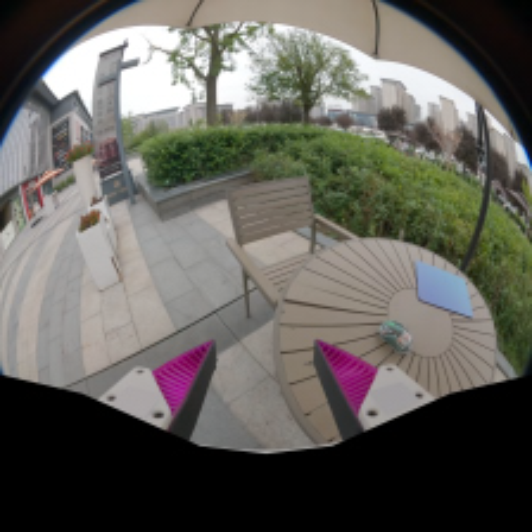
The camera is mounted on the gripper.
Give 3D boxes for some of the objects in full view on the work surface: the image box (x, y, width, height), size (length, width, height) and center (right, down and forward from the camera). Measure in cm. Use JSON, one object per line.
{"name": "small green packet", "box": [380, 321, 33, 31], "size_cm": [9.4, 5.0, 2.8], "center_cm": [30.1, 16.4, 39.1]}

